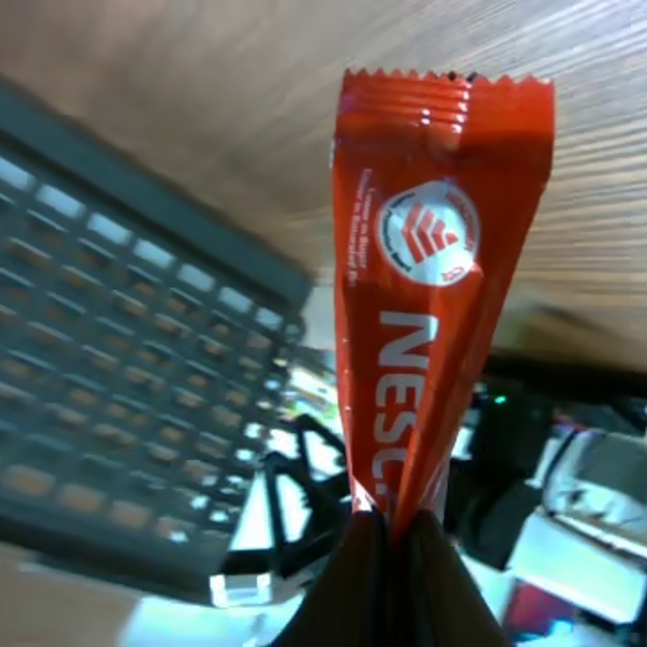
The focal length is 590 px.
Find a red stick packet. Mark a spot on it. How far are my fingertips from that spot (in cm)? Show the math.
Where the fingertips would meet: pixel (394, 535), depth: about 9.5 cm
Red stick packet: pixel (443, 142), depth: about 8.5 cm
Ahead = object depth - fingertip depth = 8.5 - 9.5 = -1.0 cm
Right of the fingertips: about 0.7 cm
Down from the fingertips: about -6.1 cm
Straight-line distance = sqrt(ahead^2 + right^2 + down^2) = sqrt((-1.0)^2 + 0.7^2 + (-6.1)^2) = 6.2 cm
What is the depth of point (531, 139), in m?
0.083
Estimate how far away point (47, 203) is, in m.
0.410
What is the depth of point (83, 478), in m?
0.407
